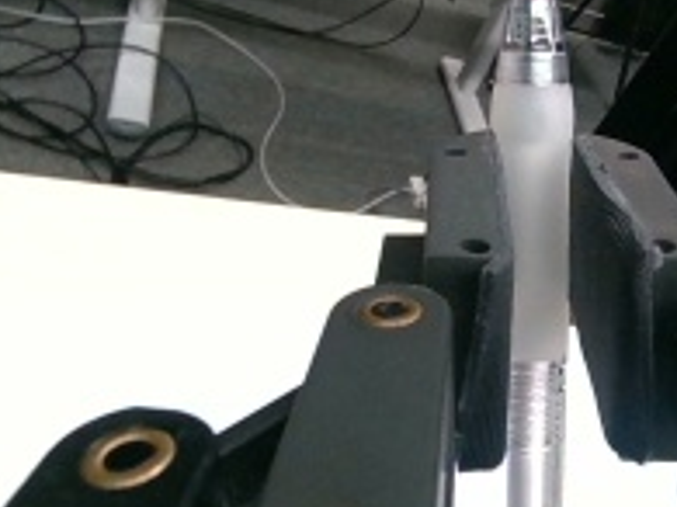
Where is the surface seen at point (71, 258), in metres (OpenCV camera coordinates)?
(-0.124, 0.001, 0.388)

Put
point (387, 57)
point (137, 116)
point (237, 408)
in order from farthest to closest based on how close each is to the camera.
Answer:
point (387, 57), point (137, 116), point (237, 408)

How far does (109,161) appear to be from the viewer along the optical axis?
1349mm

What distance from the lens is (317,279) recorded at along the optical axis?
427mm

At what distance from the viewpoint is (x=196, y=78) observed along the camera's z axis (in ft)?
5.157

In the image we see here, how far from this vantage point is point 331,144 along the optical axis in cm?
156.2

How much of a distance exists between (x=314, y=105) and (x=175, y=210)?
123.6 centimetres

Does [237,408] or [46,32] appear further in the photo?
[46,32]

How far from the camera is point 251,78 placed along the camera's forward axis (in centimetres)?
163.1

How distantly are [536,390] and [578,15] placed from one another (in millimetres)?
2436

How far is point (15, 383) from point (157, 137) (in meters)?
1.156

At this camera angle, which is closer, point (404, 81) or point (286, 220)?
point (286, 220)

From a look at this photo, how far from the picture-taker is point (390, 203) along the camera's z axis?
1488 millimetres

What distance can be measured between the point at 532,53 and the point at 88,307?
28.3 cm

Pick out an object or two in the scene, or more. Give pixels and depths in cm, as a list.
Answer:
- slim pen (536,210): 10.4 cm

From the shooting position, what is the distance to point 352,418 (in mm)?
62

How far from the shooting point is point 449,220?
0.280 ft

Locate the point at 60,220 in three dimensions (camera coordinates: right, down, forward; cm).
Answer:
(-13.4, -1.8, 40.3)
